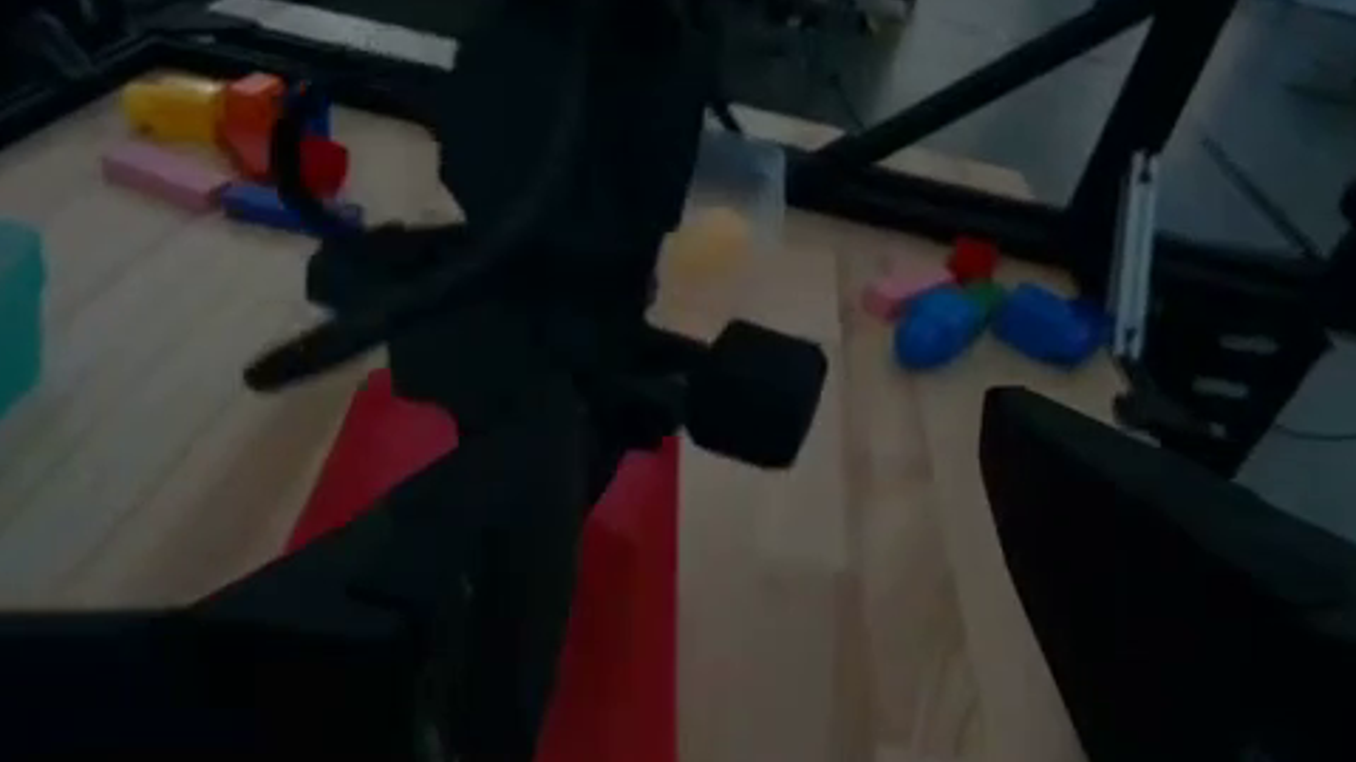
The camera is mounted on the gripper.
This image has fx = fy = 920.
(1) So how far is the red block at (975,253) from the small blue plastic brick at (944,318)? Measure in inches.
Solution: 4.5 in.
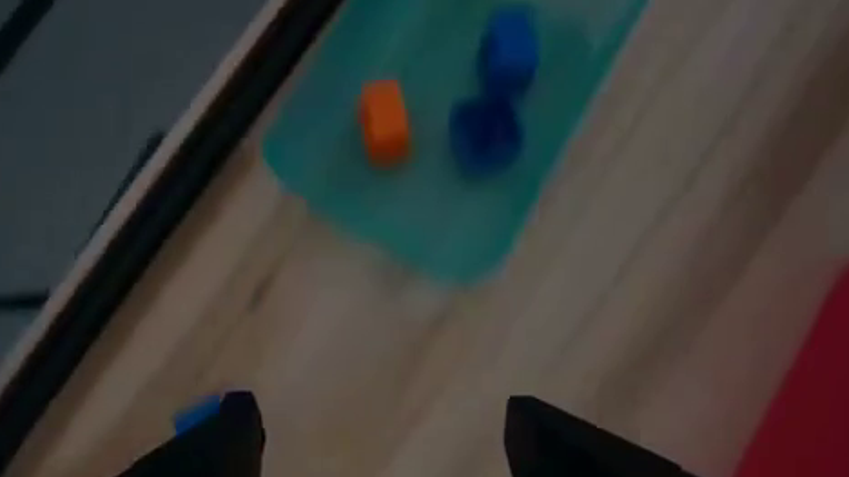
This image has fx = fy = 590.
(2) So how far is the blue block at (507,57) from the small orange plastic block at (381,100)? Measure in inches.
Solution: 2.7 in.
